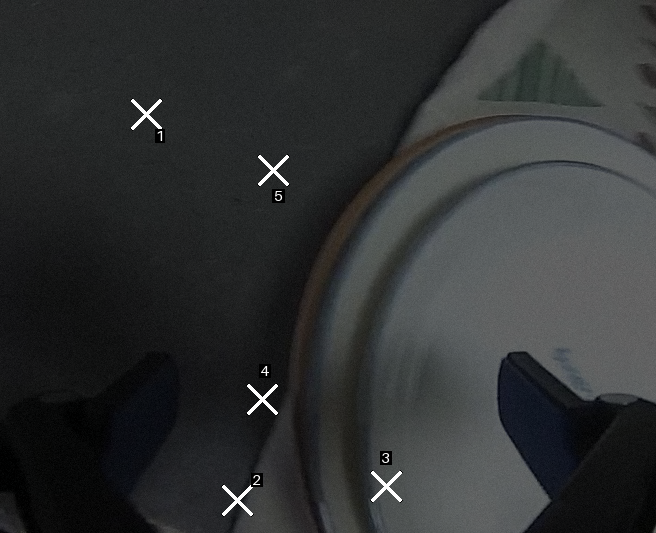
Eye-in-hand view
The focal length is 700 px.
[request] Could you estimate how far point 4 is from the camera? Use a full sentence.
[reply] The distance between the lens and point 4 is 21.5 cm.
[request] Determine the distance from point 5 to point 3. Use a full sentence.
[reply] Measured in 3D, the distance from point 5 to point 3 is 11.2 cm.
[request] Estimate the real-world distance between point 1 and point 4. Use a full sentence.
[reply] Measured in 3D, the distance from point 1 to point 4 is 10.1 cm.
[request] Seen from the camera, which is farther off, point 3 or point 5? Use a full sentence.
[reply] Between point 3 and point 5, the more distant from the lens is point 5.
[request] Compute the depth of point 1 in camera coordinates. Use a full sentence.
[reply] The z-distance from the camera to point 1 is 22.1 cm.
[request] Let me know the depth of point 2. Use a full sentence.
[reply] Point 2 sits 20.5 cm from the camera.
